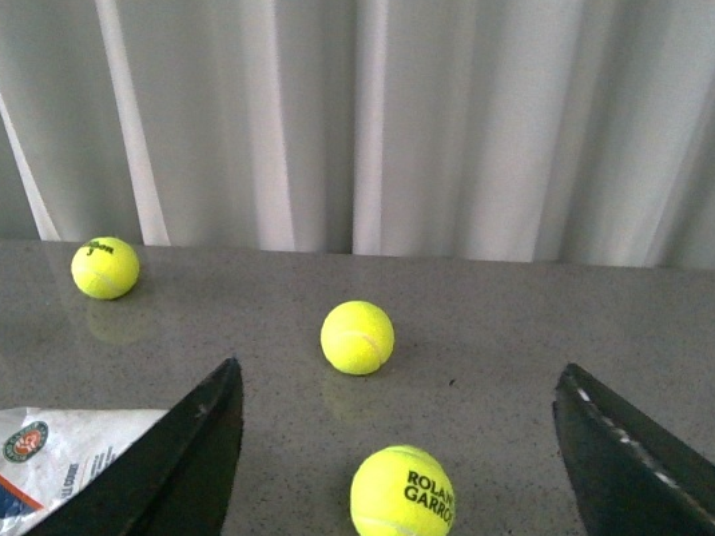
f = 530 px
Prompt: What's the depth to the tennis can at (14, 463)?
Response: Roughly 34.5cm from the viewpoint.

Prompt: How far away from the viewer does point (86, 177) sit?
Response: I'd estimate 69.7cm.

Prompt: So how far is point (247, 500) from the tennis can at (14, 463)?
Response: I get 15.7cm.

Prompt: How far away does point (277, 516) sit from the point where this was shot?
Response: That's 37.7cm.

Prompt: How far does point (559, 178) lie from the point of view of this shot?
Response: Roughly 66.3cm from the viewpoint.

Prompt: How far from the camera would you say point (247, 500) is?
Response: Estimated at 38.6cm.

